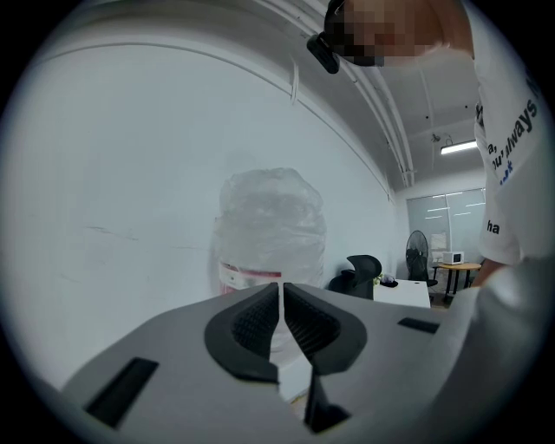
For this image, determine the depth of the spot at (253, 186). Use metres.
Roughly 0.216 m from the viewpoint.
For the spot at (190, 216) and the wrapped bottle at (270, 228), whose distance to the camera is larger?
Looks like the spot at (190, 216).
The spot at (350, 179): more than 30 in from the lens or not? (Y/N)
Y.
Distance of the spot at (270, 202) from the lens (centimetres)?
20.7 cm.
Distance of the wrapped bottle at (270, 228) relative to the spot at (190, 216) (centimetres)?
Straight line: 29.5 cm.
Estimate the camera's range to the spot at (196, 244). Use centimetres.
Close to 35.6 cm.
